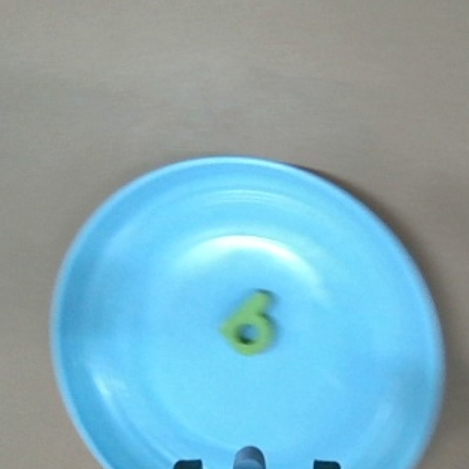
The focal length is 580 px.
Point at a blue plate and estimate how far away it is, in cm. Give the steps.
Pixel: (238, 308)
Edge pixels: (53, 324), (441, 344)
Span in pixels = √((441 − 53)² + (344 − 324)²) = 389 px
Real span ≈ 19.7 cm
Distance from the camera = focal length × real span ÷ span in pixels = 580 × 19.7 ÷ 389 = 29.4 cm
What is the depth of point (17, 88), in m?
0.303
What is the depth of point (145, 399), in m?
0.315
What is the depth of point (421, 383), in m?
0.275
